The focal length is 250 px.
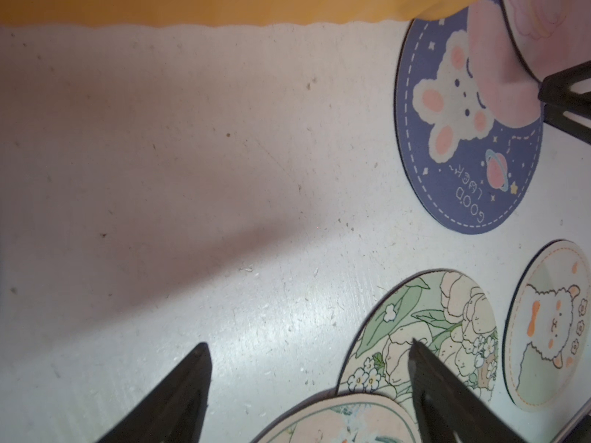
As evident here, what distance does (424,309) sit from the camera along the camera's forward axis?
187 mm

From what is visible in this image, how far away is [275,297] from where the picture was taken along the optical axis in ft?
0.473

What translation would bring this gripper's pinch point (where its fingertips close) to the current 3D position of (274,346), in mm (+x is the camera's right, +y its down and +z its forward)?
(-16, 19, 51)

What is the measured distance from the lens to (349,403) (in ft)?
0.554

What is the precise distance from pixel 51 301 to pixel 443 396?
0.493 feet

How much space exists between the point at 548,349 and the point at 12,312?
431 mm

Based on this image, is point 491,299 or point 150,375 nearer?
point 150,375

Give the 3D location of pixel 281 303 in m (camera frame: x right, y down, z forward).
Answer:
(-0.008, 0.044, 0.146)

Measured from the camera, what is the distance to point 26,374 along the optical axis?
10.8cm

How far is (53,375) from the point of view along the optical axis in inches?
4.37

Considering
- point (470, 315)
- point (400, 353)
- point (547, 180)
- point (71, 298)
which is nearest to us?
point (71, 298)

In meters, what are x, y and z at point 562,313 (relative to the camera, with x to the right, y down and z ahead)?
(0.299, 0.097, 0.264)

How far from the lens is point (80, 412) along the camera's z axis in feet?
0.380

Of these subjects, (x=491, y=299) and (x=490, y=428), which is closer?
(x=490, y=428)

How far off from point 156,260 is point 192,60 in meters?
0.090

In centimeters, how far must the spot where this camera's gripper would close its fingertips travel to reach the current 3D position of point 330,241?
7.1

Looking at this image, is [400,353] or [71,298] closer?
[71,298]

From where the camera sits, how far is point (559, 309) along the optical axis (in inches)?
10.28

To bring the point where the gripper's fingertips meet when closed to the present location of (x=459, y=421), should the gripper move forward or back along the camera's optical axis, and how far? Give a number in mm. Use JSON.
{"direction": "back", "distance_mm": 33}

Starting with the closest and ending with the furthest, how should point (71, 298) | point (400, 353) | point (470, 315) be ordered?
point (71, 298), point (400, 353), point (470, 315)

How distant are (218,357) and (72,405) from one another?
0.062 m

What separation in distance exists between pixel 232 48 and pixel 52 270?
12.3 centimetres

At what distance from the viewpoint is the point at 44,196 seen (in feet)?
0.342

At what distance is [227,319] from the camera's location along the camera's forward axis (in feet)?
0.445

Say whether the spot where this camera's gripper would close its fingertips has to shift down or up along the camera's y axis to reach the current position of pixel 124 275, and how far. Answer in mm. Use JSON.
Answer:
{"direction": "up", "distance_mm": 26}

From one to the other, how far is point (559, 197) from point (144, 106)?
36.6 centimetres

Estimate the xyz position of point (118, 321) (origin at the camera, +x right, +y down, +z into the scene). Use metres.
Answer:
(-0.081, 0.043, 0.118)
